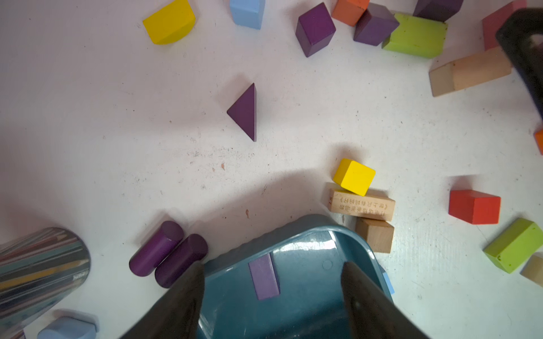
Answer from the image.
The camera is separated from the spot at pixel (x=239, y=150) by 0.232 m.
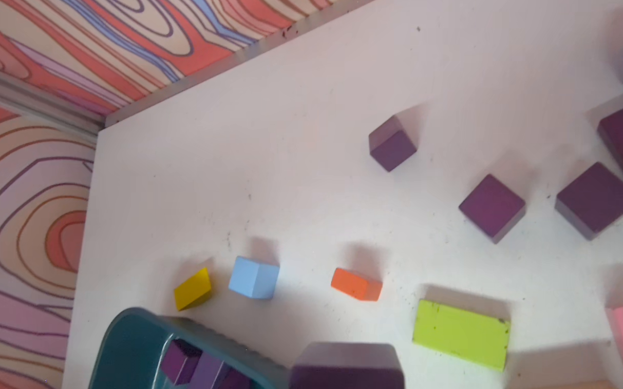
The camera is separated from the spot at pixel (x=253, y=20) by 0.442 m.
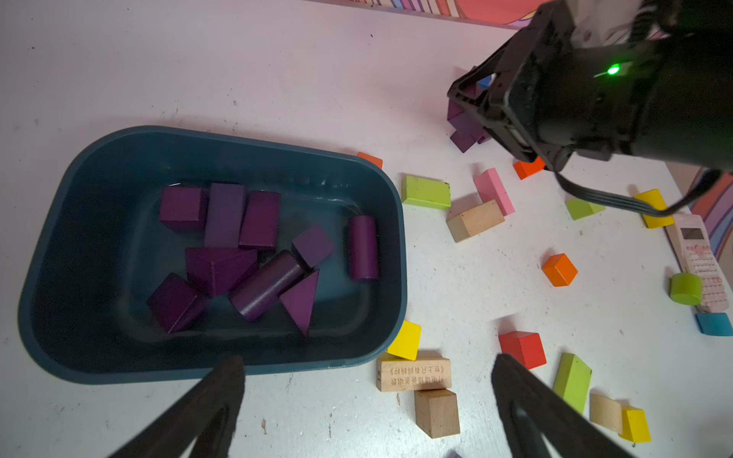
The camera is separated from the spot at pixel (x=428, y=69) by 0.396 m.
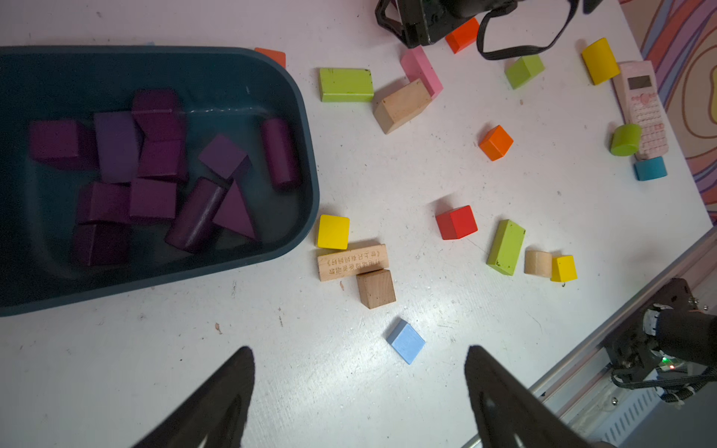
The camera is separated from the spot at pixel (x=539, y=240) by 0.343 m.
